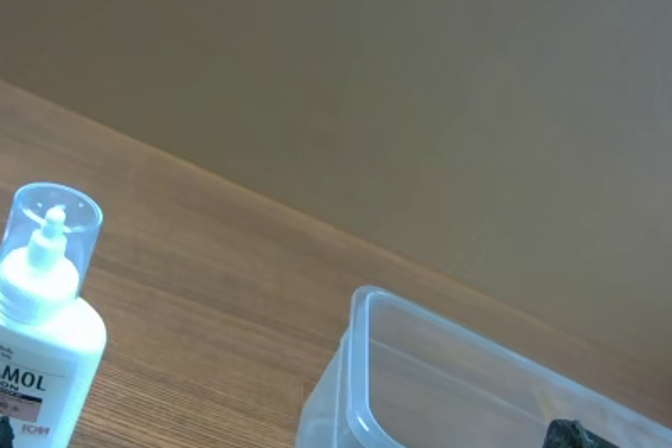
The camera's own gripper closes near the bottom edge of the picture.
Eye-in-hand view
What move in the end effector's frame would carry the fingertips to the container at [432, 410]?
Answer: right by 10.1 cm / down by 18.4 cm / forward by 21.3 cm
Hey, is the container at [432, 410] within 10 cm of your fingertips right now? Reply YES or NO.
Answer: NO
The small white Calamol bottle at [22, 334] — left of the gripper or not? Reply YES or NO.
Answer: YES
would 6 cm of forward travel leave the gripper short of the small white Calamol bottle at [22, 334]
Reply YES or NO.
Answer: YES
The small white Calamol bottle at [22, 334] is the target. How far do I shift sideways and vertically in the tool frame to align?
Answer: left by 9.1 cm / down by 3.9 cm
